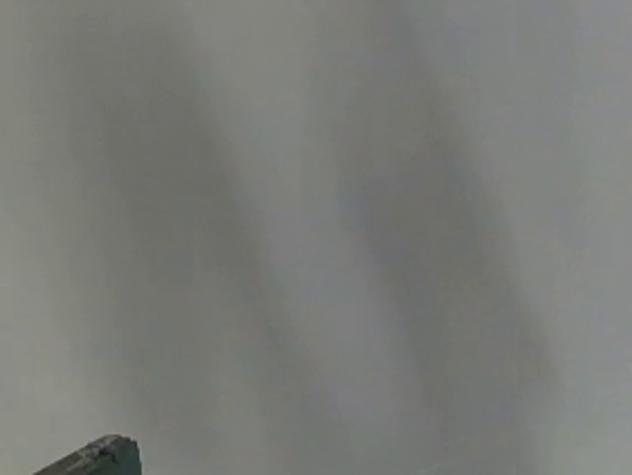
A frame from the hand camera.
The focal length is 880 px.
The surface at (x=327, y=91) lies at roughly 18 centimetres from the camera.
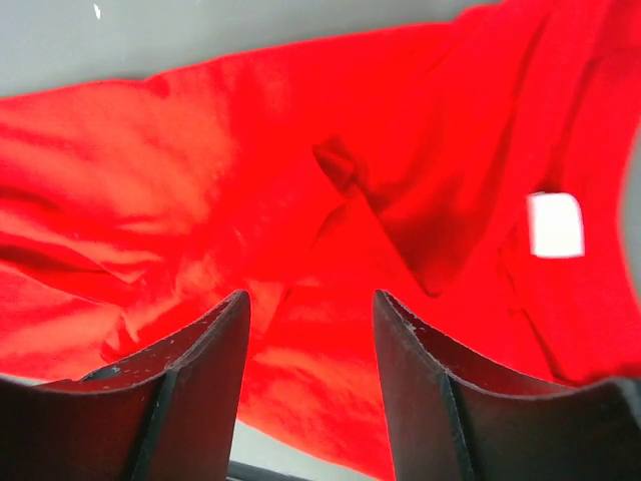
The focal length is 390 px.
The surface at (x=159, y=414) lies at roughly 6 centimetres from the camera.
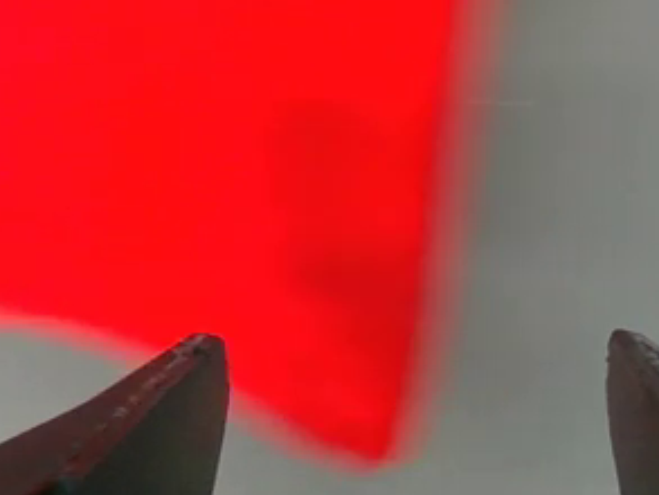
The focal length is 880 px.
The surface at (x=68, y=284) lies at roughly 25 centimetres from the camera.
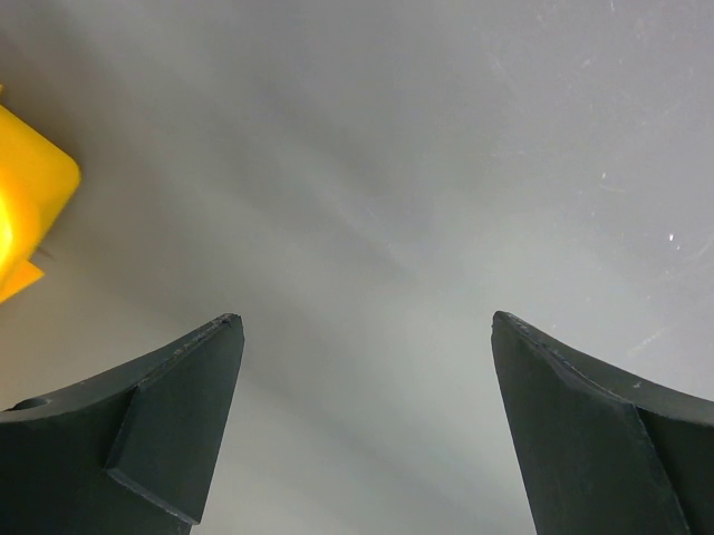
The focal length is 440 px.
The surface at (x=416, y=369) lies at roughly 22 centimetres from the camera.
